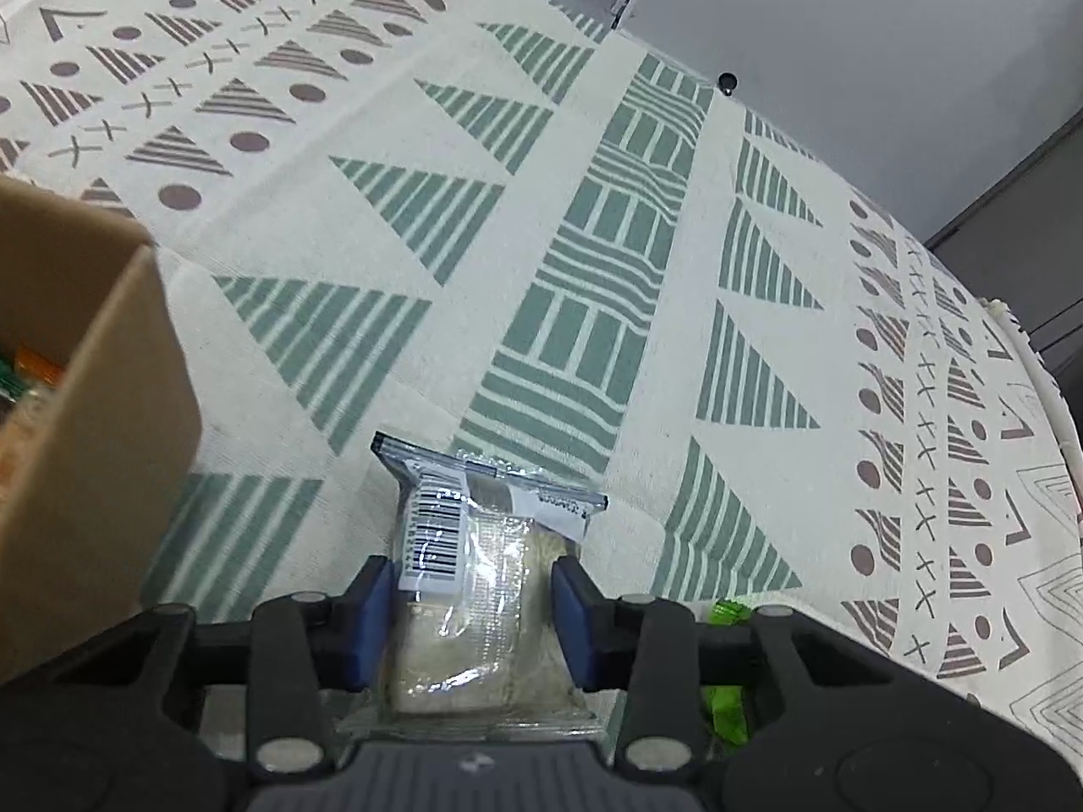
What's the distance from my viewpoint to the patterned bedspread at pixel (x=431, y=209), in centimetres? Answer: 24.6 centimetres
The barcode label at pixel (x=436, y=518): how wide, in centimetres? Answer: 1.4 centimetres
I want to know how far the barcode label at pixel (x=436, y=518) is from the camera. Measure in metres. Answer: 0.146 metres
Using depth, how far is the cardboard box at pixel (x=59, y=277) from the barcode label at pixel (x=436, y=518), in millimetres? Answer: 98 millimetres
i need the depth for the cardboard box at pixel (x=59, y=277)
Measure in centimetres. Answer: 10.0 centimetres
